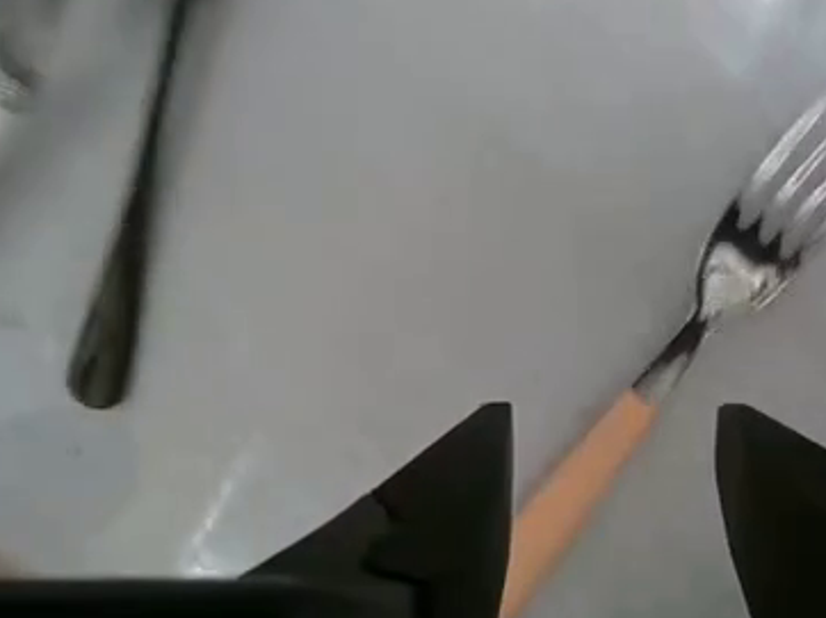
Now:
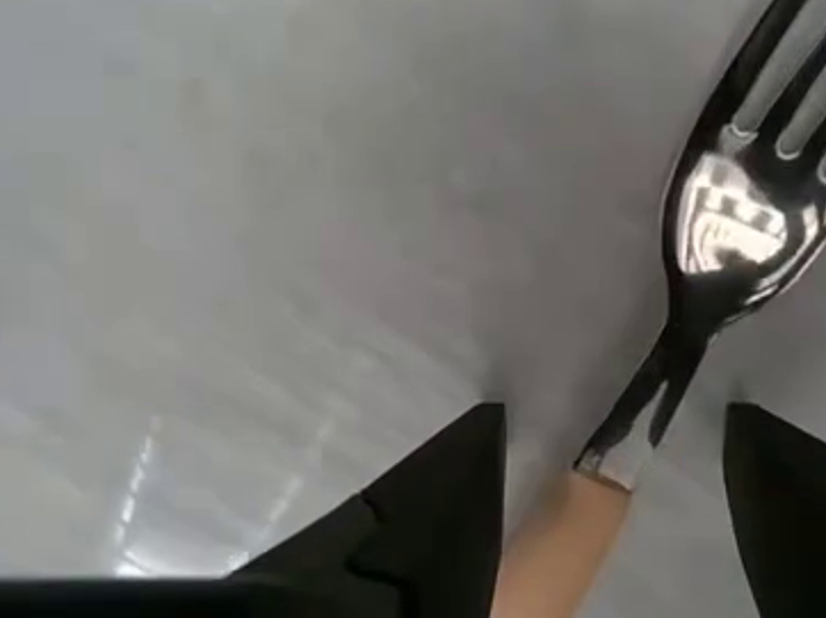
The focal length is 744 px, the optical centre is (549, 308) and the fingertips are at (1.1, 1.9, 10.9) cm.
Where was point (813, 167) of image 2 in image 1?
[777, 251]
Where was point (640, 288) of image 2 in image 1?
[674, 300]
